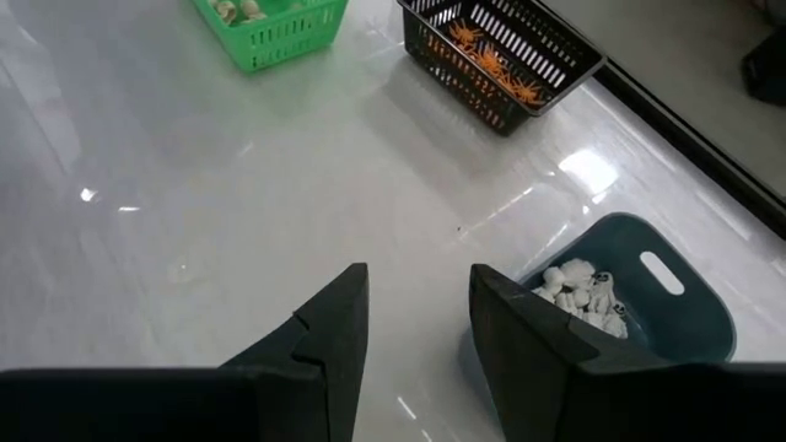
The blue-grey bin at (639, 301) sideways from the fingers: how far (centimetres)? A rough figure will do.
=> 16 cm to the right
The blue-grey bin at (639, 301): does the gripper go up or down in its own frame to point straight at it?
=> down
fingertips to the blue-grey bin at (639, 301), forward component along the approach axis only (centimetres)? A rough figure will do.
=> 14 cm
